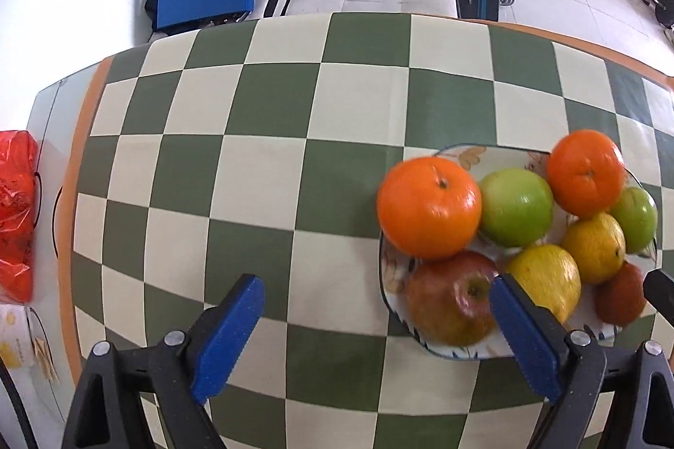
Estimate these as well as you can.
From where the picture was taken, the patterned fruit plate located at 481,161 is about 0.211 m away.
From the image, the width of the orange located at 429,200 is estimated at 0.061 m.
